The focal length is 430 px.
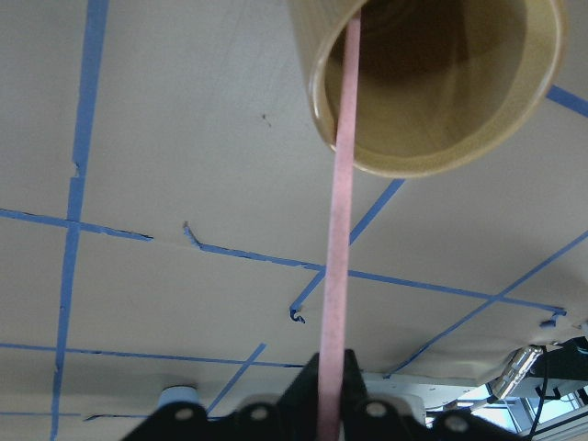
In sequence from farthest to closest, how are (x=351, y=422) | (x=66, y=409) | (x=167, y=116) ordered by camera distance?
(x=66, y=409) > (x=167, y=116) > (x=351, y=422)

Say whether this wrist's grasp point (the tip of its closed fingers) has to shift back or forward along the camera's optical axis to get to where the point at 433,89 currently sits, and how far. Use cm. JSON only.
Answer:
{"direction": "forward", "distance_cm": 3.2}

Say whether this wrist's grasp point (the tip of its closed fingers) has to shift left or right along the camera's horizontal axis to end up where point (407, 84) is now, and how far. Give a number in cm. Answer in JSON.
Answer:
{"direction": "right", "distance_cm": 4.1}

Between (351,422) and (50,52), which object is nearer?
(351,422)

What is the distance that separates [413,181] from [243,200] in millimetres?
144

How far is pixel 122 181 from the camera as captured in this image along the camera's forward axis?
32.4 cm

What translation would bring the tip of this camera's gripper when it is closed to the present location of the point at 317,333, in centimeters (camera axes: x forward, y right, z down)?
(39.9, 1.6, 8.9)

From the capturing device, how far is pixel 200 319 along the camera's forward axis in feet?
1.627

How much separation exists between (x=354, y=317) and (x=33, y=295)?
1.164 ft

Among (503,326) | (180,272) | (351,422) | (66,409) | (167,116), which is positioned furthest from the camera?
(66,409)

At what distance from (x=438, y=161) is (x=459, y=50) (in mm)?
59

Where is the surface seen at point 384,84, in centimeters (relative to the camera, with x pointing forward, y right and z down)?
(20.6, 4.3, -6.6)

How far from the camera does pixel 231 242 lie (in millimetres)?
394

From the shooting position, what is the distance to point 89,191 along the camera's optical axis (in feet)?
1.072

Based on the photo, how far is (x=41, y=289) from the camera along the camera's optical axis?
1.361 feet

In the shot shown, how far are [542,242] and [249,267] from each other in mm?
312

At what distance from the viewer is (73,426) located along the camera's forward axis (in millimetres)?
721

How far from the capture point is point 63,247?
372 mm

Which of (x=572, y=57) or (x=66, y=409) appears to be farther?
(x=66, y=409)

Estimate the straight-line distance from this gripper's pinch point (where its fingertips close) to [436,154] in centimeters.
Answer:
9.5

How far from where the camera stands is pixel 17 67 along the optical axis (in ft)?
0.812

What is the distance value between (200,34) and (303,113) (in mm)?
85

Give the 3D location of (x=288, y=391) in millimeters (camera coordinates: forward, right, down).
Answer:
(126, -2, 51)

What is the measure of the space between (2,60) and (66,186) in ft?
0.333

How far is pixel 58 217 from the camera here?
1.126 ft

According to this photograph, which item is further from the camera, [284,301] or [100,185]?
[284,301]

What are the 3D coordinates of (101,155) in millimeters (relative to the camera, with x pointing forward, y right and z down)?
(303, -138, -46)
